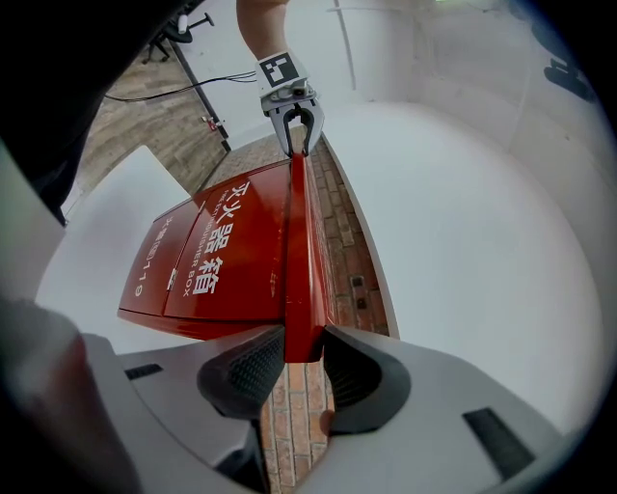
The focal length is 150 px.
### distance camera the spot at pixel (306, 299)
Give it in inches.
4.2 inches from the camera.

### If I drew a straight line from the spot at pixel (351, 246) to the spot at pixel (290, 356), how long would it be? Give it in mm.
It's about 524 millimeters.

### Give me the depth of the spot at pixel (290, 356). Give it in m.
0.091 meters.

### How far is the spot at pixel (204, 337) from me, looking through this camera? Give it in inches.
Approximately 4.7 inches.

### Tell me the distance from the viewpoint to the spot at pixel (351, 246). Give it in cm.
It's roughly 57.1 centimeters from the lens.

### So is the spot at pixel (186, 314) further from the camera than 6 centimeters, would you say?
yes

